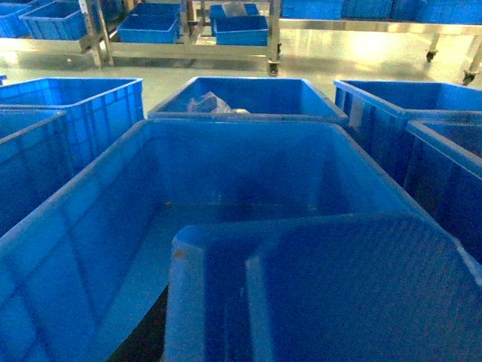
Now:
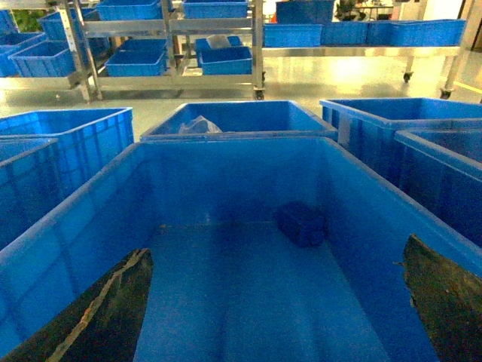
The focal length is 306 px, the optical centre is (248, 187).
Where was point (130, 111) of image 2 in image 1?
[140, 83]
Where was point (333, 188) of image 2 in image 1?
[337, 177]
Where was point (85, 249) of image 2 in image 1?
[90, 227]
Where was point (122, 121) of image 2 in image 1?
[131, 92]
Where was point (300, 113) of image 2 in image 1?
[312, 94]
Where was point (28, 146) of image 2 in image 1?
[37, 118]
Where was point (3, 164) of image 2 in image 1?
[12, 136]
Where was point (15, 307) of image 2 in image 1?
[23, 283]
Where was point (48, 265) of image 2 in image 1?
[54, 244]
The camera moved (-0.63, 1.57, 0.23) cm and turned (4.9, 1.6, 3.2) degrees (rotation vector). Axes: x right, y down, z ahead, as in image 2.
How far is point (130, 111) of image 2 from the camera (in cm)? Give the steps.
Same point in image 1: (140, 83)
Lens distortion: small
Without the rotation = (140, 83) rotated by (-4.9, -1.6, -3.2) degrees = (128, 117)
Disparity in y = 117 - 111 = 6 px, too small to triangulate
Estimated depth ~ 95.2 cm
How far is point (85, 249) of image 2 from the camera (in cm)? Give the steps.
Same point in image 1: (90, 227)
Lens distortion: small
Without the rotation = (90, 227) rotated by (-4.9, -1.6, -3.2) degrees = (80, 264)
Disparity in y = 264 - 249 = 15 px
Pixels from centre = 264 - 187 = 77 px
Depth = (focal length * move down - pixels from centre * move ahead) / disparity = (306 * 1.57 - 77 * 0.23) / 15 = (480.42 - 17.71) / 15 = 462.71 / 15 = 30.8 cm
